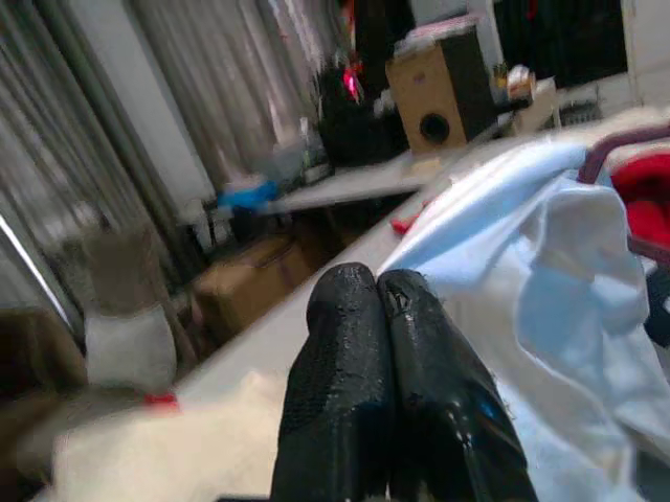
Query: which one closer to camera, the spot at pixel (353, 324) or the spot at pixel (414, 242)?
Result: the spot at pixel (353, 324)
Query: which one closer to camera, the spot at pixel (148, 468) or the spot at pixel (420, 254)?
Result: the spot at pixel (420, 254)
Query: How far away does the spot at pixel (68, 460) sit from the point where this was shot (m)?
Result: 0.370 metres
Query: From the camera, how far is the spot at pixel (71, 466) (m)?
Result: 0.363 metres
